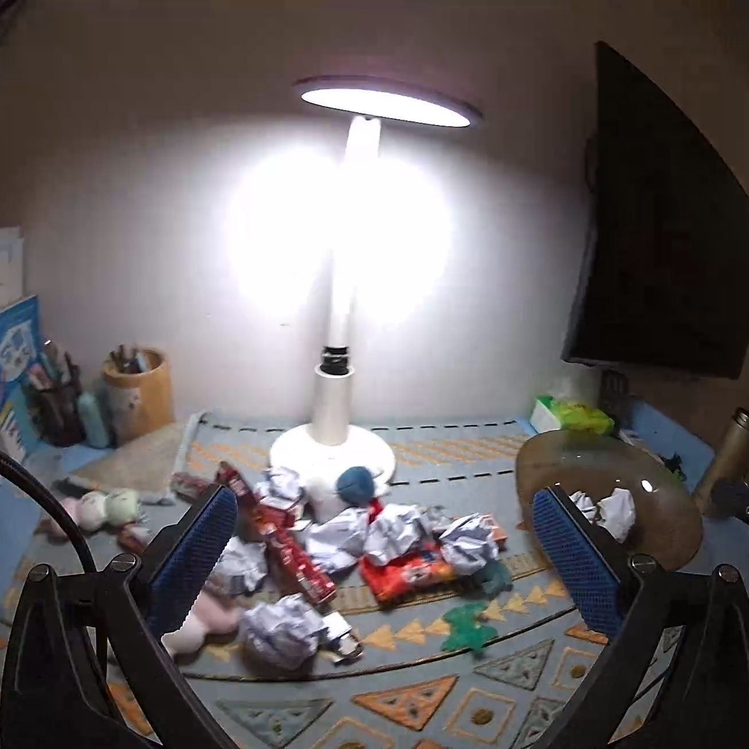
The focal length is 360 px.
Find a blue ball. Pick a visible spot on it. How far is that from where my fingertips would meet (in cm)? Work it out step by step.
Where the fingertips would meet: pixel (381, 477), depth ~ 13.1 cm
Blue ball: pixel (355, 487), depth ~ 32.5 cm
Ahead = object depth - fingertip depth = 32.5 - 13.1 = 19.4 cm
Right of the fingertips ~ -2.5 cm
Down from the fingertips ~ 6.3 cm
Distance = sqrt(ahead**2 + right**2 + down**2) = sqrt(19.4**2 + (-2.5)**2 + 6.3**2) = 20.5 cm
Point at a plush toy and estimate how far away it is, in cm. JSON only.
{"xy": [208, 617], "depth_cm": 20.6}
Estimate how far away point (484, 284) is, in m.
0.50
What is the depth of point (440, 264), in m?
0.47
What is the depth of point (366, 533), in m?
0.31
